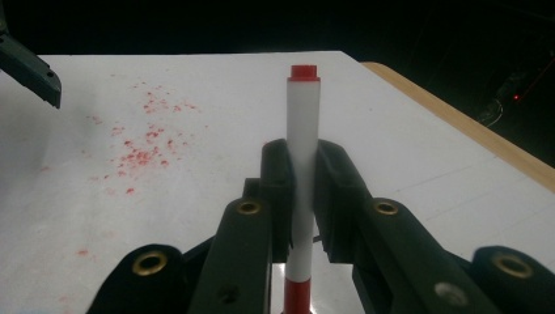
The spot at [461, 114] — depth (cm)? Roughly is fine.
40 centimetres
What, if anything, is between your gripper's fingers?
A white marker with red ends is held between my gripper's fingers.
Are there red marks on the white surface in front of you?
Yes, there are.
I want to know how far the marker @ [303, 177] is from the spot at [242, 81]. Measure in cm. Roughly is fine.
25 centimetres
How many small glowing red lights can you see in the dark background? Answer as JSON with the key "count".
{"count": 1}
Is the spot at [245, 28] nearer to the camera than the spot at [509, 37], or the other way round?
The spot at [245, 28]
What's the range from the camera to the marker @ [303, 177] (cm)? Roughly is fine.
9 centimetres
